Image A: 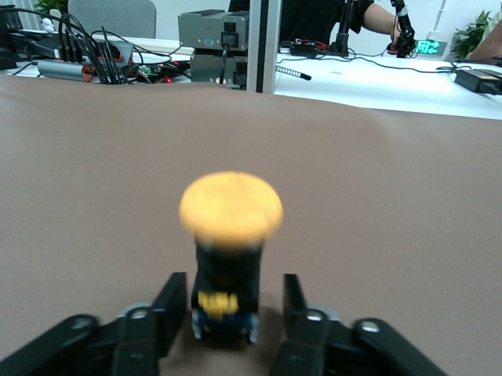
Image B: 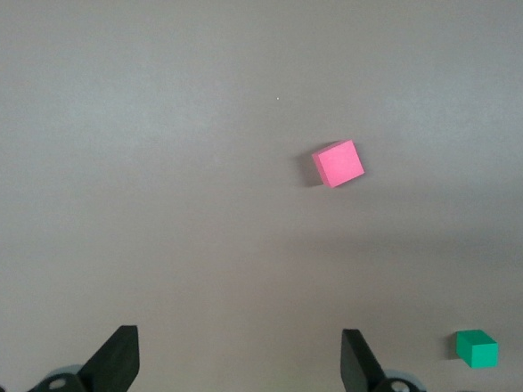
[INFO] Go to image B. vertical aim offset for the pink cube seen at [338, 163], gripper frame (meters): up: 0.115
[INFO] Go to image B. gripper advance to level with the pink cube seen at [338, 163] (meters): 0.413
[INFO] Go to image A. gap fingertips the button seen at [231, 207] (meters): 0.076
